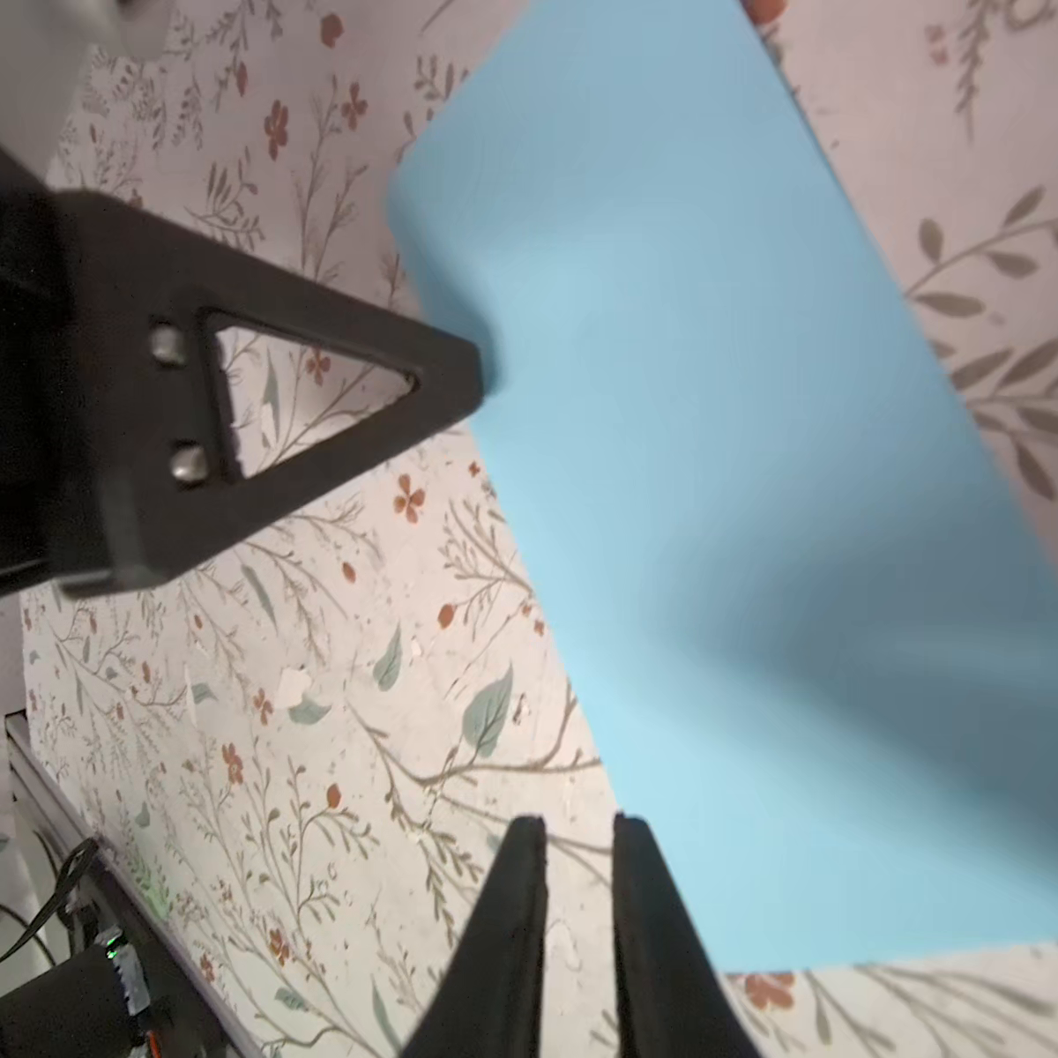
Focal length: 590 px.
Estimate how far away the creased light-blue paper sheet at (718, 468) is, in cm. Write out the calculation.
True size ~ 20.9 cm
Opposite edges: (492, 56), (980, 946)
Size in the image = sqrt((980 - 492)**2 + (946 - 56)**2) = 1015 px
Depth = focal length * true size / size in the image = 590 * 20.9 / 1015 = 12.1 cm
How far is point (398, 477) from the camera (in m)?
0.187
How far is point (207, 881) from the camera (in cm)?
30.0
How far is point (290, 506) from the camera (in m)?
0.123
